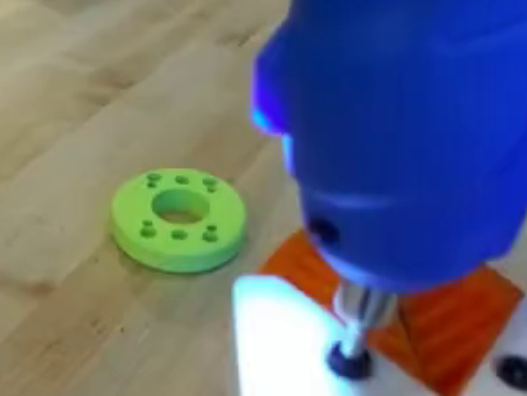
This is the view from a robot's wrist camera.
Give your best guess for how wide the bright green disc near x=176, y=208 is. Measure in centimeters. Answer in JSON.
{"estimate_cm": 8.4}
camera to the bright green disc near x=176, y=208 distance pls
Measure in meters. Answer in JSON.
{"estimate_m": 0.440}
